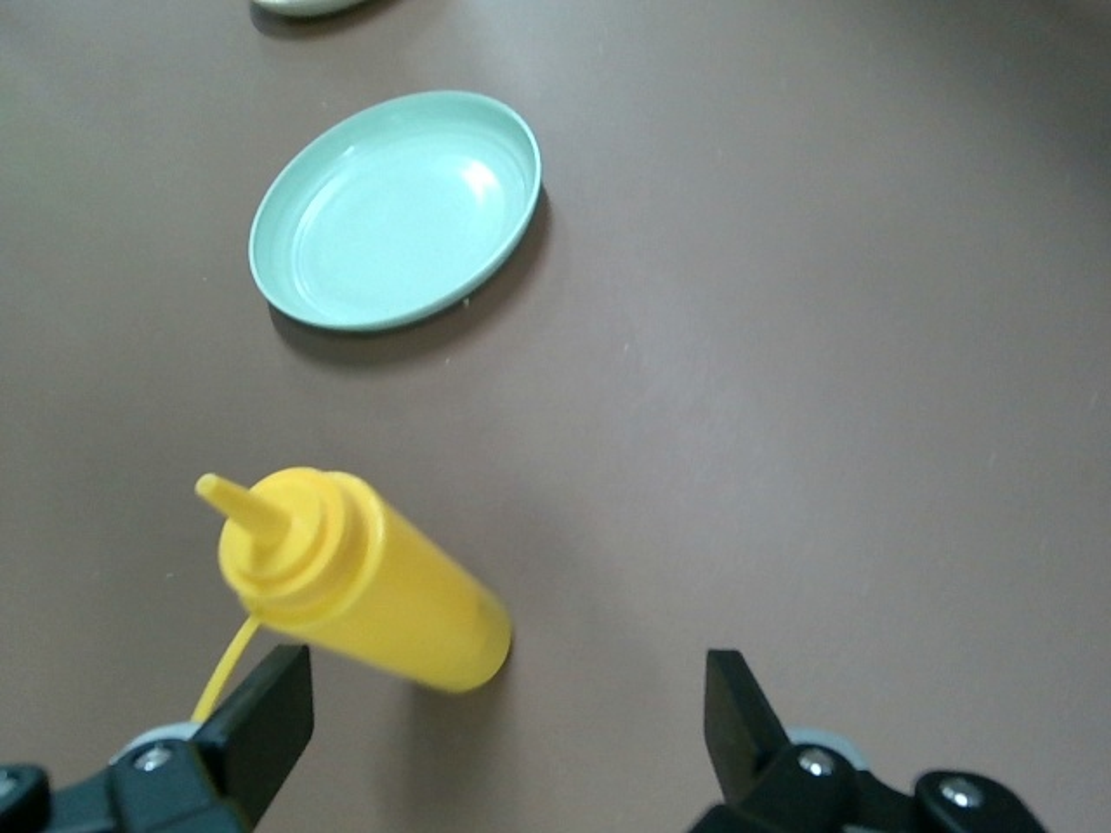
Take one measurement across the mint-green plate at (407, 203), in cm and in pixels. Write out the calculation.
Actual size ≈ 19.7 cm
Edges: (258, 282), (536, 143)
Size in pixels = √((536 - 258)² + (282 - 143)²) = 311 px
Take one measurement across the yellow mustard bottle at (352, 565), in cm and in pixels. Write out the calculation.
Actual size ≈ 4.5 cm
Edges: (324, 646), (378, 496)
Size in pixels = √((378 - 324)² + (646 - 496)²) = 159 px
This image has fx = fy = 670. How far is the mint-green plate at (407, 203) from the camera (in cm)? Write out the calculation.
Distance from the camera = focal length × actual size / size in pixels = 670 × 19.7 / 311 = 42.4 cm
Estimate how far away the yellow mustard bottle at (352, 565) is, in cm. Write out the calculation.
Distance from the camera = focal length × actual size / size in pixels = 670 × 4.5 / 159 = 19.0 cm
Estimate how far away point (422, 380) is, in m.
0.38
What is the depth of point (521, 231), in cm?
38.6
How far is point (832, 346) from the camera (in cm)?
33.3
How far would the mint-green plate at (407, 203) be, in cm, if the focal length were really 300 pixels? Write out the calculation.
Distance from the camera = focal length × actual size / size in pixels = 300 × 19.7 / 311 = 19.0 cm
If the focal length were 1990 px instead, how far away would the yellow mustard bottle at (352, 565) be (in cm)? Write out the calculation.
Distance from the camera = focal length × actual size / size in pixels = 1990 × 4.5 / 159 = 56.3 cm
